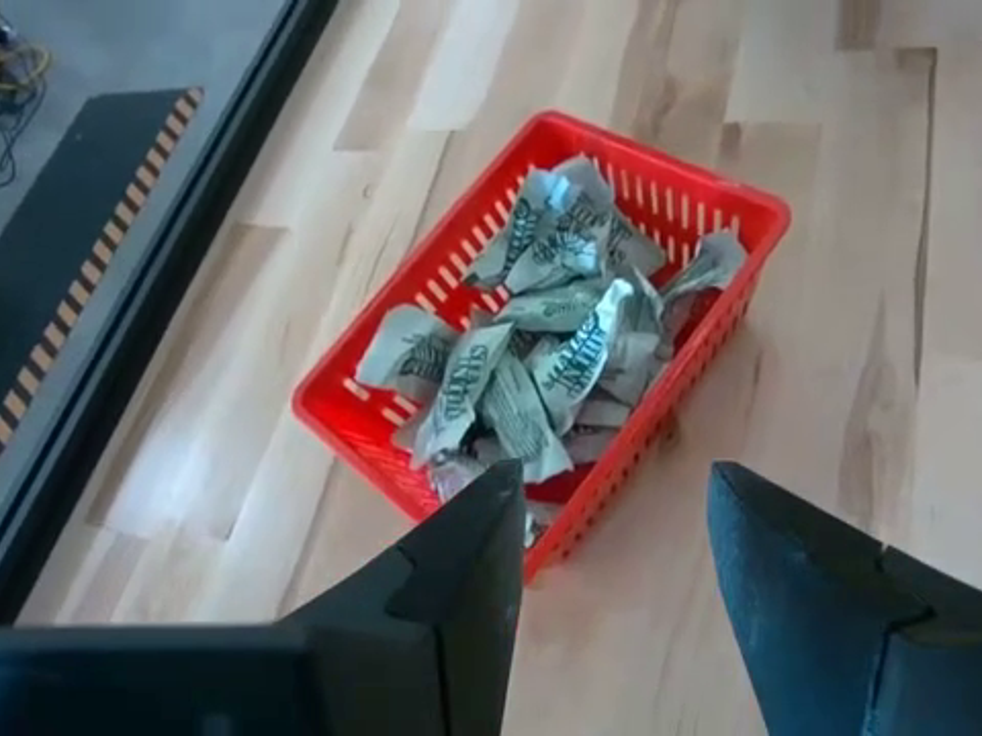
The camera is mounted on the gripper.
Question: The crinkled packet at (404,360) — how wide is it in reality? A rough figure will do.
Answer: 3 centimeters.

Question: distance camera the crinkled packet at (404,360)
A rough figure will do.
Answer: 24 centimeters.

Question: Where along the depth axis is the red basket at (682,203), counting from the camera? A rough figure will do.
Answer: 24 centimeters.

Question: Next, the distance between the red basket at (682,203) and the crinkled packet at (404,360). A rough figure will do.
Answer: 12 centimeters.

